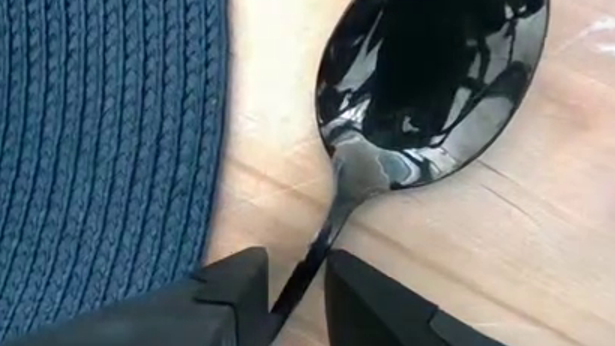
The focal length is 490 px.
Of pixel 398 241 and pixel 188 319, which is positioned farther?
pixel 398 241

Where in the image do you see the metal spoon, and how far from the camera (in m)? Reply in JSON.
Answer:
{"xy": [423, 71], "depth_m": 0.100}

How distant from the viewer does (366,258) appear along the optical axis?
0.365 ft

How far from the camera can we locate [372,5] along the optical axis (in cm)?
10.0

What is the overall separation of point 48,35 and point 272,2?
0.054 metres

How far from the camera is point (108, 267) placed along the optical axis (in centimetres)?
10.8

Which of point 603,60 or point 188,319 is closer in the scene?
point 188,319

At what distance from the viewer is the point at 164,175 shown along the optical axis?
110mm

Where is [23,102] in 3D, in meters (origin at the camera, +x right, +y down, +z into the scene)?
(-0.068, -0.017, 0.111)

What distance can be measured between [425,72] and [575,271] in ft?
0.176

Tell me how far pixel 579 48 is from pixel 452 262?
0.173 feet

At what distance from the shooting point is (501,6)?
97 millimetres

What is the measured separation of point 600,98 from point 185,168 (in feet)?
0.297

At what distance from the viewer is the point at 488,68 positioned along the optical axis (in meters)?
0.099

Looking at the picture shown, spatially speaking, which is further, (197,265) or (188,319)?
(197,265)

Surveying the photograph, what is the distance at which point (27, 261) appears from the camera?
109 millimetres

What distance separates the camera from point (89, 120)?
4.38 inches

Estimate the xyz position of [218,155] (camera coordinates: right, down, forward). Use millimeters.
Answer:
(-20, -4, 110)
